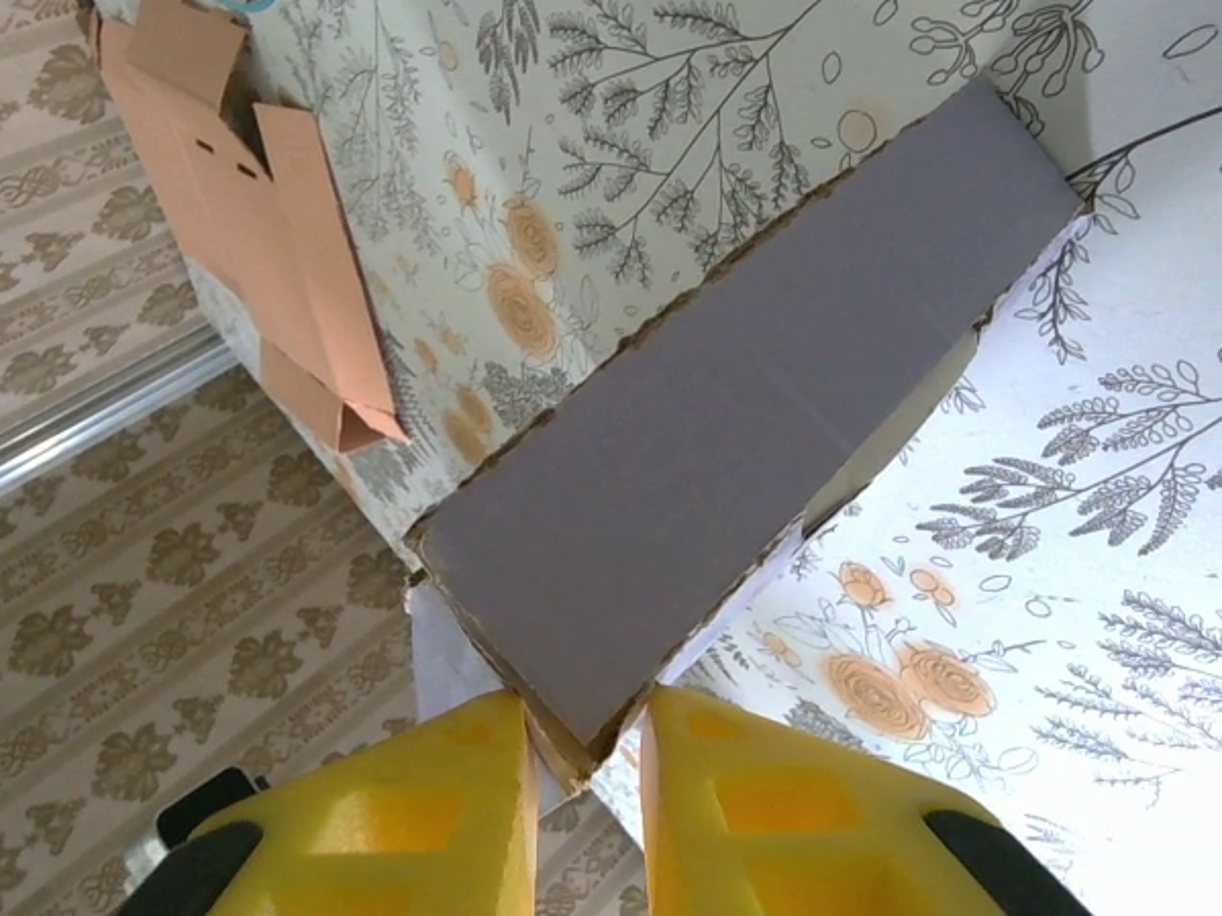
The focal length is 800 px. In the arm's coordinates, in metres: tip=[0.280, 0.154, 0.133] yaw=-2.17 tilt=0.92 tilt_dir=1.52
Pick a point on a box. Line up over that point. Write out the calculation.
Box: pixel (739, 447)
Where the gripper would land: (1084, 267)
Gap right in the image: about -0.008 m
Gap up in the image: about 0.019 m, ignoring height (the point only appears below the landing spot because of the viewpoint)
Image right, in the arm's axes = (cos(yaw), sin(yaw)) = (cos(-2.17), sin(-2.17)) = (-0.564, -0.826)
Image up, in the arm's axes = (-sin(yaw), cos(yaw)) = (0.826, -0.564)
Move = gap right * image right + gap up * image up = -0.008 * (-0.564, -0.826) + 0.019 * (0.826, -0.564) = (0.020, -0.004) m
Target = tip + move = (0.280, 0.154) + (0.020, -0.004) = (0.300, 0.150) m
Length of the move = sqrt(0.020^2 + (-0.004)^2) = 0.02040 m
Lined up before moving (within 0.02 m)? 0.02040 >= 0.02, so no
